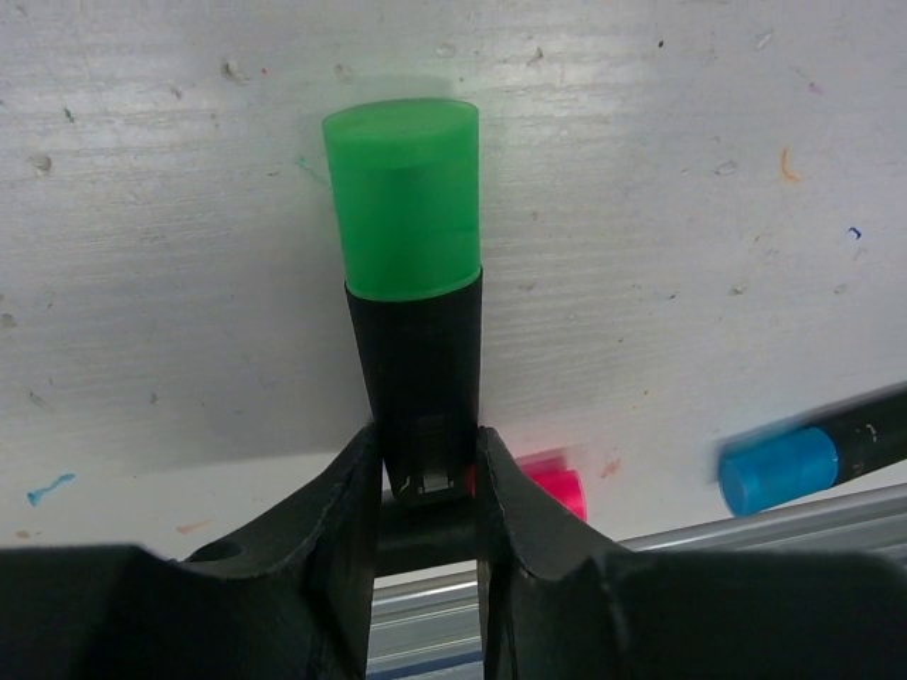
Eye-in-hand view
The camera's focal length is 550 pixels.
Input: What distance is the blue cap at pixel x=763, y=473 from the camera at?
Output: Looking through the camera, the blue cap at pixel x=763, y=473 is about 0.180 meters away.
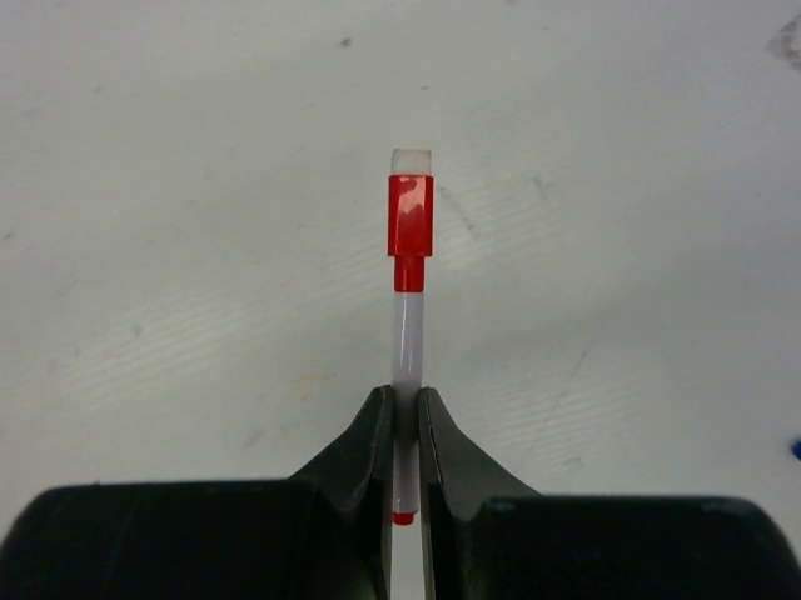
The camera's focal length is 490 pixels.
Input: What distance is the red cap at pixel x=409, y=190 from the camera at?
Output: Looking through the camera, the red cap at pixel x=409, y=190 is about 0.140 meters away.
